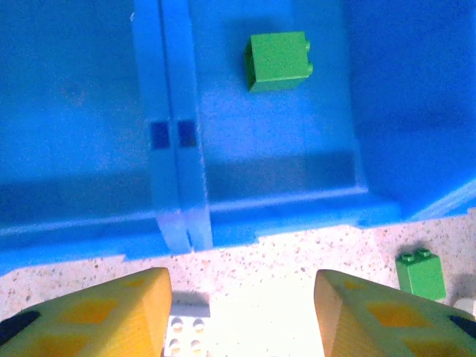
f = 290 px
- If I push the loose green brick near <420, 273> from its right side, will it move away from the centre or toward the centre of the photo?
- toward the centre
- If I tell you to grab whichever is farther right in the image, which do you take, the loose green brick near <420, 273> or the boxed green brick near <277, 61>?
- the loose green brick
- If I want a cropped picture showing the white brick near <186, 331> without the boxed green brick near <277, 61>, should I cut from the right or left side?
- right
